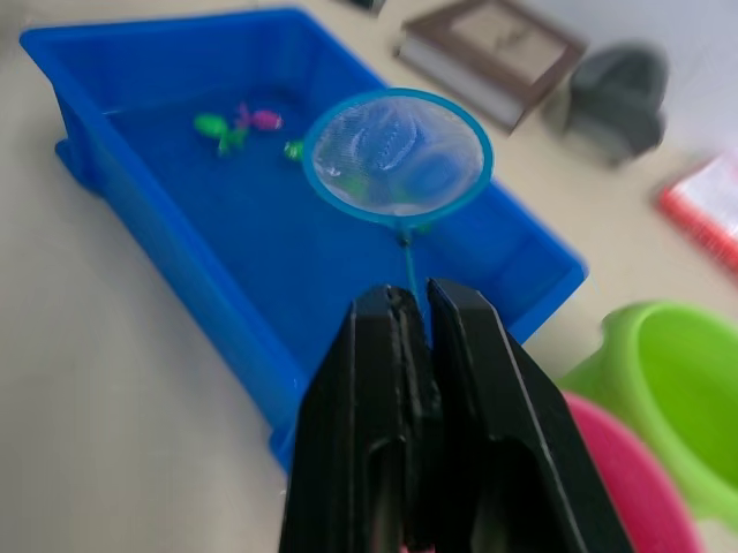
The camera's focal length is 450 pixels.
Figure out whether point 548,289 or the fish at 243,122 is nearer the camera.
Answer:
point 548,289
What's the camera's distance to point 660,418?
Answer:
about 19.6 centimeters
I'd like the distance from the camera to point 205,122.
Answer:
about 31.5 centimeters
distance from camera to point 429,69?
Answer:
about 50.6 centimeters
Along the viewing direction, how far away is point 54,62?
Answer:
about 23.8 centimeters
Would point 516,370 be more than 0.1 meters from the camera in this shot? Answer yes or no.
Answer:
no
